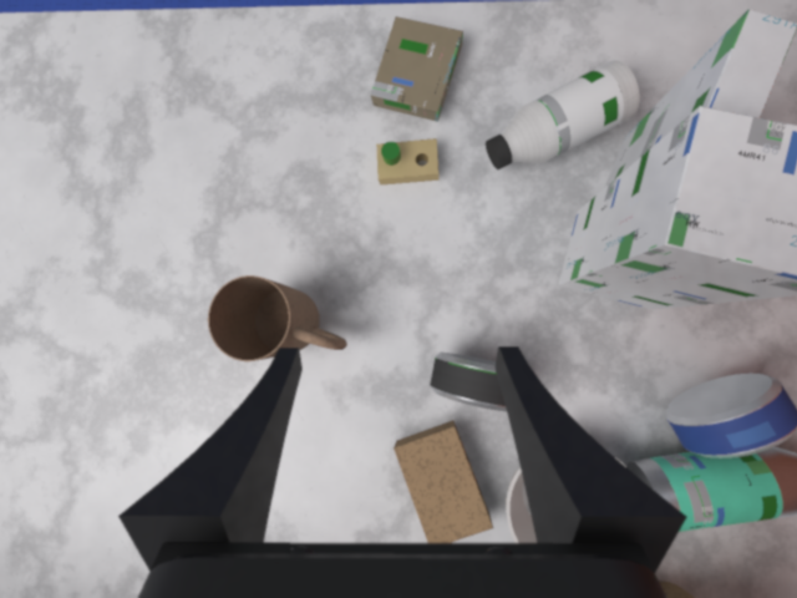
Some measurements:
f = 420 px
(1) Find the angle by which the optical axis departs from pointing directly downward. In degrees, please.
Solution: Around 7 deg
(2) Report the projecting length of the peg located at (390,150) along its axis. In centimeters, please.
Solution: Around 1.5 centimetres
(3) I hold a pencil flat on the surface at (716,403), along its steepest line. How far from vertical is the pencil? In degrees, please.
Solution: Around 0 deg
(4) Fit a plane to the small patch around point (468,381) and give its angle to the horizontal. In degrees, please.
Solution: Around 17 deg
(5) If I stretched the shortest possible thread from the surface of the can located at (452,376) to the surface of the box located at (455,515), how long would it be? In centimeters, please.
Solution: Around 2.9 centimetres
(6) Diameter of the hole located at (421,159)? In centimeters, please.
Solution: Around 1.3 centimetres
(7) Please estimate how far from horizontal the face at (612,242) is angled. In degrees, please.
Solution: Around 90 deg
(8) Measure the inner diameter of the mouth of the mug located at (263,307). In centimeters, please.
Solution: Around 6.9 centimetres
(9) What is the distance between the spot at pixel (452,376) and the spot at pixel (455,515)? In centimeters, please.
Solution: Around 13.7 centimetres
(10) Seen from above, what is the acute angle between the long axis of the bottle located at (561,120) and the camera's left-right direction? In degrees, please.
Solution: Around 26 deg
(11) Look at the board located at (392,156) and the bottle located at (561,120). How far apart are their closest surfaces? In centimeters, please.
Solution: Around 4.7 centimetres
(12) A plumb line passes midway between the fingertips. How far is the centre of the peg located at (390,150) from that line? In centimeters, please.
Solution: Around 18.6 centimetres
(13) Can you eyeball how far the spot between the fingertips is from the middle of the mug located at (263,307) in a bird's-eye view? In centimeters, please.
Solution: Around 14.5 centimetres
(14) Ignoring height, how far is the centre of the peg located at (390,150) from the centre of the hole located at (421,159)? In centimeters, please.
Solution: Around 3.0 centimetres
